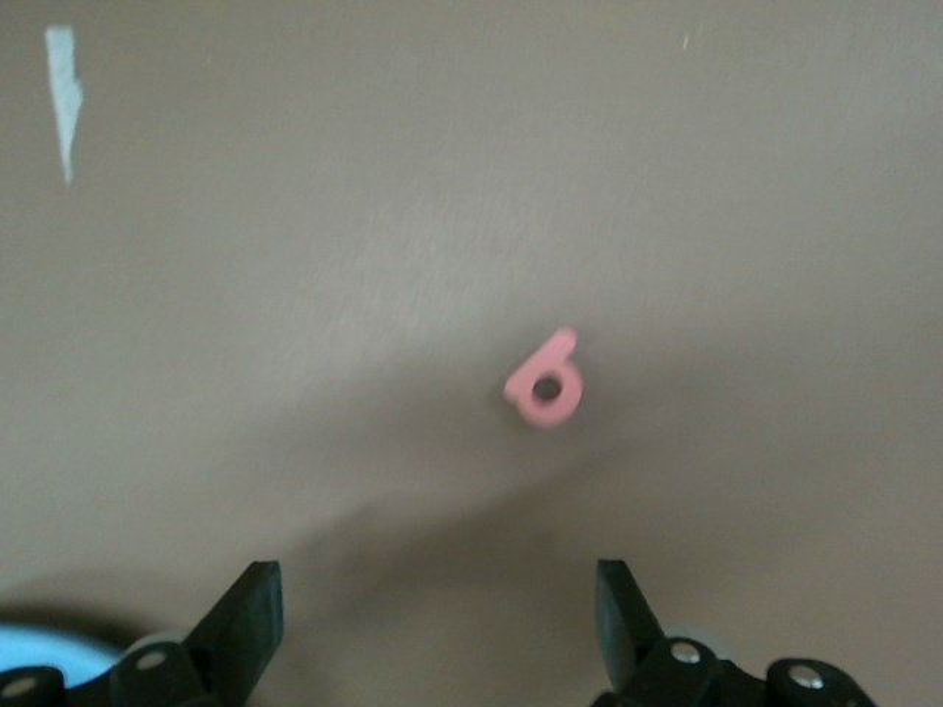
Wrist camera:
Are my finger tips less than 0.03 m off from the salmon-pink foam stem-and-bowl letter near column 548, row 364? No
